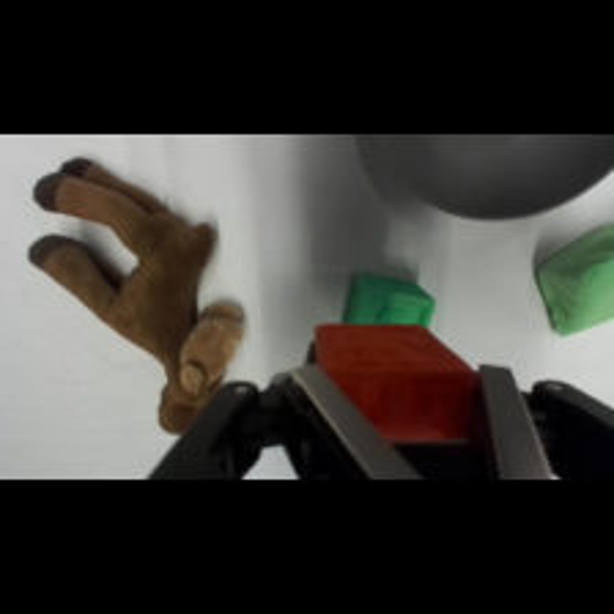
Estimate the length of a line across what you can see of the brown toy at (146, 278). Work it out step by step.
Actual size: about 10.5 cm
Edges: (99, 315), (210, 229)
Size in pixels = sqrt((210 - 99)^2 + (315 - 229)^2) = 140 px
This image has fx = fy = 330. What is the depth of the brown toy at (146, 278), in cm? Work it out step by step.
Depth = focal length * actual size / size in pixels = 330 * 10.5 / 140 = 24.8 cm
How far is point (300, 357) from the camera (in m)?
0.315
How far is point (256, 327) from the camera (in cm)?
30.8
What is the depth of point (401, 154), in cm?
23.6
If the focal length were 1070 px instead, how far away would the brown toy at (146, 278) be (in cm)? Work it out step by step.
Depth = focal length * actual size / size in pixels = 1070 * 10.5 / 140 = 80.2 cm
